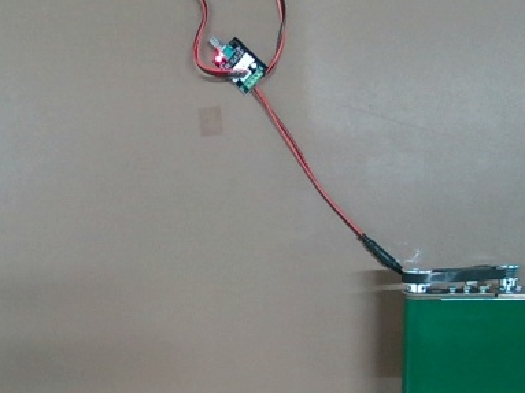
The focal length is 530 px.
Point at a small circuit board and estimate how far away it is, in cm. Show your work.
Position in the image: (235, 58)
Endpoints: (214, 39), (257, 81)
Size in the image = √((257 − 214)² + (81 − 39)²) = 60 px
Physical size ≈ 6.3 cm
Distance = focal length × physical size / size in the image = 530 × 6.3 / 60 = 55.6 cm
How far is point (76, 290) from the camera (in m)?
0.579
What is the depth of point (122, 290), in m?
0.577
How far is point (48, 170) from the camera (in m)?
0.568
